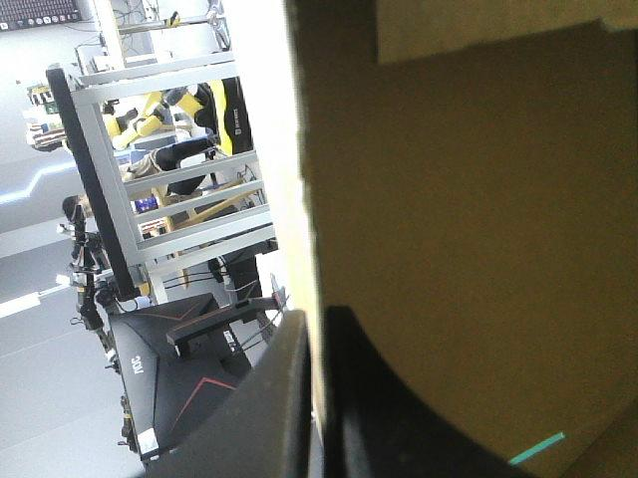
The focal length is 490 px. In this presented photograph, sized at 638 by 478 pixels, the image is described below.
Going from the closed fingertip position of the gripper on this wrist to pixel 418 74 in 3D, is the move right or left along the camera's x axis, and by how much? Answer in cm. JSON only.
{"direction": "right", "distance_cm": 2.7}

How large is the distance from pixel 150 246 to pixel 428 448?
218.3 centimetres

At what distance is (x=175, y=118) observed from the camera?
5.14 m

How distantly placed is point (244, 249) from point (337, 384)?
2.72 m

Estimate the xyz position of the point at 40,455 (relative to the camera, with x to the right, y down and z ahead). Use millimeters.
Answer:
(-1677, 1477, 3041)

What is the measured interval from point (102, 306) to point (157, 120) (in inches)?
118.05

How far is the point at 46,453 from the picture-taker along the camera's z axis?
304.8 centimetres

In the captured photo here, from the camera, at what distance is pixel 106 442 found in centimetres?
305.4

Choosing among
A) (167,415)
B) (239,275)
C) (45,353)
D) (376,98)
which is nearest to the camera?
(376,98)

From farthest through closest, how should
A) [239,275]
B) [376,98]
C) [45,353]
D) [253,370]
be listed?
[45,353]
[239,275]
[376,98]
[253,370]

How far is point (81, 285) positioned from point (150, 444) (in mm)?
974

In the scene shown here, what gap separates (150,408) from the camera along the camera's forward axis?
1572 mm

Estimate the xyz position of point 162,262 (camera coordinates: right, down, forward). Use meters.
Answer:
(-0.676, 0.213, 2.203)

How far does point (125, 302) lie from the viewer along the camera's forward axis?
2.22 metres

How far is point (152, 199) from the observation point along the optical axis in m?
4.29

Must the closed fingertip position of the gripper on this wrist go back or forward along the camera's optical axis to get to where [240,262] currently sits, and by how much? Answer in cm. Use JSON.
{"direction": "forward", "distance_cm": 264.4}

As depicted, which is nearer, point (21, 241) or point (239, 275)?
point (239, 275)

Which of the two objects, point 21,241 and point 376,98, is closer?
point 376,98

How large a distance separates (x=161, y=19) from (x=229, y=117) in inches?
49.60

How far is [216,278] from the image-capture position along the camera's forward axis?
2.81m

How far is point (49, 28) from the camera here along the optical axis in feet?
16.00

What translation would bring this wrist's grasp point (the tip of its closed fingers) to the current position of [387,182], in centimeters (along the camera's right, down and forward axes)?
(1.9, -4.1, 1.9)

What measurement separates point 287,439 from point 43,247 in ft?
18.59

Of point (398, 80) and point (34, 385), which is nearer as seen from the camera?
point (398, 80)

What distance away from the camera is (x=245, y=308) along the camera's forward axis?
5.653 ft

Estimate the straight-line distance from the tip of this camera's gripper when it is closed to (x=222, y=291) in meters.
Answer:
2.75

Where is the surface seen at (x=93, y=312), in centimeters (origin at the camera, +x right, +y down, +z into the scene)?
(-97.7, 43.1, 219.3)
